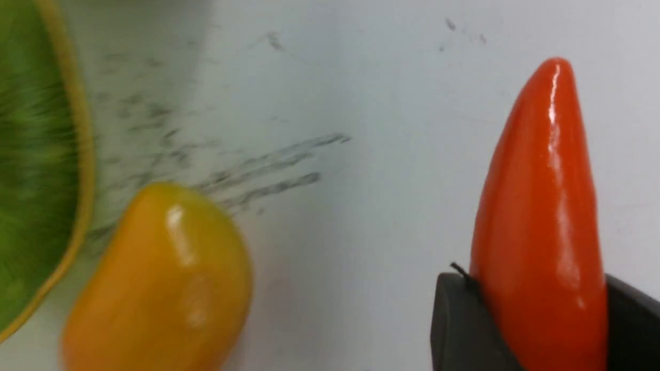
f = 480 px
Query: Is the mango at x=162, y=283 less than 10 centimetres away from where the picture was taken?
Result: No
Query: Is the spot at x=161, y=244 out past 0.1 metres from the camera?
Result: Yes
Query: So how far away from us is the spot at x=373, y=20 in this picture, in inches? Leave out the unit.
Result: 7.5
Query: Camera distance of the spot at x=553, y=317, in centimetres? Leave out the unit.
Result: 8.9
